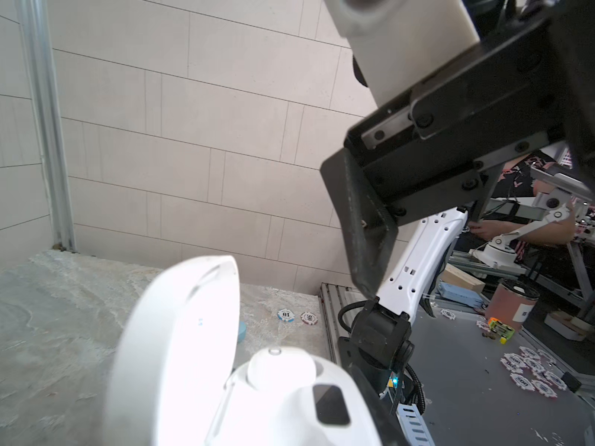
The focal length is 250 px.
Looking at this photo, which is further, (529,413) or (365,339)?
(529,413)

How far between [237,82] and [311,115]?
0.186 meters

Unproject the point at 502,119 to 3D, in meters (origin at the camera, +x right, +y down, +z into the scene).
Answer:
(0.097, -0.045, 0.123)

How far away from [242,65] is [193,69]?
0.367 ft

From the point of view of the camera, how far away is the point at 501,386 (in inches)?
19.50

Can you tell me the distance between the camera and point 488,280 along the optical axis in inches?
43.86

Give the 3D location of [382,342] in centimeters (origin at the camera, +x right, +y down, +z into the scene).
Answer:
(12.6, 16.9, 36.6)

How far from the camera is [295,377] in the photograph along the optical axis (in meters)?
0.071

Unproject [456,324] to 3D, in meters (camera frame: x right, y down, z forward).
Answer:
(0.432, 0.258, 0.671)

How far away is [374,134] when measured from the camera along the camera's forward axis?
0.504 ft

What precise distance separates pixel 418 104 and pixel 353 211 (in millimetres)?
57

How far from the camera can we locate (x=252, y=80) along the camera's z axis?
586 millimetres

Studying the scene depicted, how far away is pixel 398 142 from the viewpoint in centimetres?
14.8

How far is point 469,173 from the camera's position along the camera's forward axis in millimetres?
139

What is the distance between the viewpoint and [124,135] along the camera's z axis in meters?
0.614

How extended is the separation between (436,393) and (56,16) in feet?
3.428

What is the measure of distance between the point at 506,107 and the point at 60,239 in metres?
0.921

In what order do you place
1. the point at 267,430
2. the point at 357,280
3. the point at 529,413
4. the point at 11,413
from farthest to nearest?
the point at 529,413, the point at 11,413, the point at 357,280, the point at 267,430

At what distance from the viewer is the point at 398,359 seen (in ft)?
1.214

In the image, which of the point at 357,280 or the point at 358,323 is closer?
the point at 357,280

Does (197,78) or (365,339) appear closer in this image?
(365,339)

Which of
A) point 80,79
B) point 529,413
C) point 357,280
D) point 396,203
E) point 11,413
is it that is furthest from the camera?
point 80,79

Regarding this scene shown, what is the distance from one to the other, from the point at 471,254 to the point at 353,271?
1335mm
